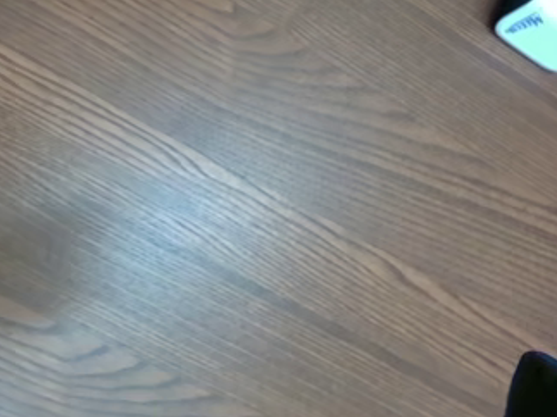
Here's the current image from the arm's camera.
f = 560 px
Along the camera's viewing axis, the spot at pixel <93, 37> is 0.401m out.
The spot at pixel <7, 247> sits 0.376m from the camera.
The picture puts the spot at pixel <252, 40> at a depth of 0.452m.
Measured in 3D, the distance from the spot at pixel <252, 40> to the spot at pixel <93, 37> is 0.128m.
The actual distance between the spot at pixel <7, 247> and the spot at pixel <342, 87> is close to 0.298m.
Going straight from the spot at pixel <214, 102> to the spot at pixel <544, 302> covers 0.358m.
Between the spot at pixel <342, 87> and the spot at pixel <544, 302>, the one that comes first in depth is the spot at pixel <342, 87>.
